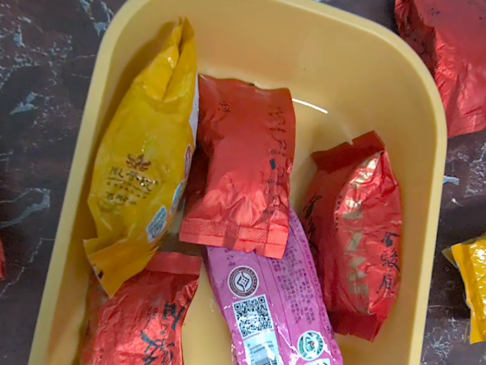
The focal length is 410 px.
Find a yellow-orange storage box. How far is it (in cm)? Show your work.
Position in the image: (417, 273)
Edges: (50, 265), (424, 330)
Apparent size = √((424 - 50)² + (330 - 265)²) = 380 px
Actual size ≈ 16.5 cm
Depth = focal length × actual size / apparent size = 410 × 16.5 / 380 = 17.8 cm
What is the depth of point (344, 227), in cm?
20.1
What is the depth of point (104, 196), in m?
0.160
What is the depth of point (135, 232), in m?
0.156
